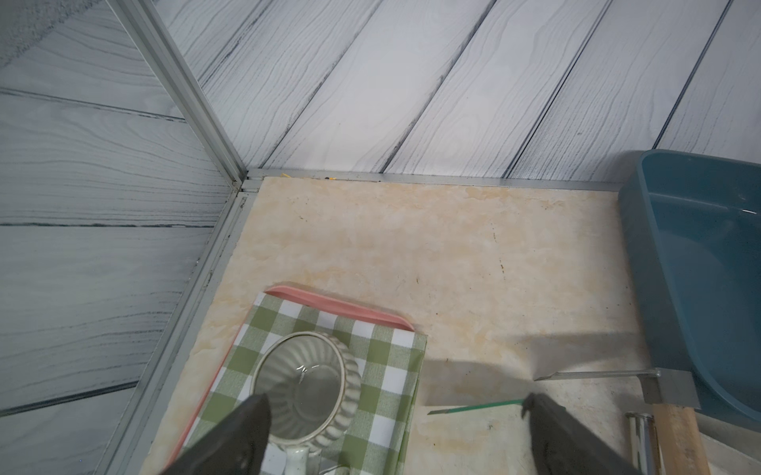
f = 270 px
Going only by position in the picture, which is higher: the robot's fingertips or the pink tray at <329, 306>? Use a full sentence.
The pink tray at <329, 306> is higher in the picture.
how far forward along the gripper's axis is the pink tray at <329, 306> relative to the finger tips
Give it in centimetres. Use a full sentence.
The forward distance from the fingertips along the gripper's pointing direction to the pink tray at <329, 306> is 21.8 centimetres.
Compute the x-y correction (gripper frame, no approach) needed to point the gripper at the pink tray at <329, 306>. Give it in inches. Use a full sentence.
The alignment correction needed for the pink tray at <329, 306> in the gripper's frame is 3.0 inches left and 5.2 inches down.
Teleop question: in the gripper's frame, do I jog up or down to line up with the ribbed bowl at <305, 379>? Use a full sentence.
For pointing at the ribbed bowl at <305, 379>, the required vertical shift in the gripper frame is down.
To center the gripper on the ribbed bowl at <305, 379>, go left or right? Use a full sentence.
With the gripper as reference, the ribbed bowl at <305, 379> sits to the left.
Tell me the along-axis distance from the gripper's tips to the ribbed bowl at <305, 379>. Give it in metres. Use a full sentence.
The approach depth from the fingertips to the ribbed bowl at <305, 379> is about 0.146 metres.
